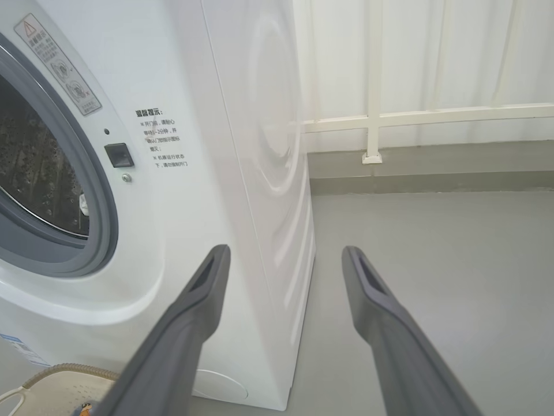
measured distance the raised kerb at [457, 174] to point [43, 236]:
112.9 cm
measured distance point [68, 336] to the white railing at [457, 112]:
125.0 cm
measured distance point [488, 319] to point [531, 294]:
13.2 cm
